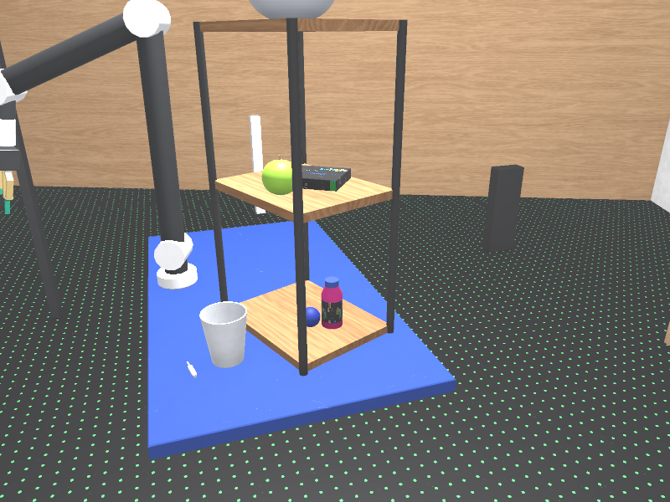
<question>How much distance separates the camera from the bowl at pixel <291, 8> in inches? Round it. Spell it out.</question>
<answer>Thirty-three inches</answer>
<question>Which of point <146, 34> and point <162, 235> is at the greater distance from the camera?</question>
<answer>Point <162, 235></answer>
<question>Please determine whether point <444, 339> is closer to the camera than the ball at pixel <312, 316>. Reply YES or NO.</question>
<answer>NO</answer>
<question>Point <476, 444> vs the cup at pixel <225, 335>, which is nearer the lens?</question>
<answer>The cup at pixel <225, 335></answer>
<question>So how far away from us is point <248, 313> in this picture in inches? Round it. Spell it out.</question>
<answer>Forty-seven inches</answer>
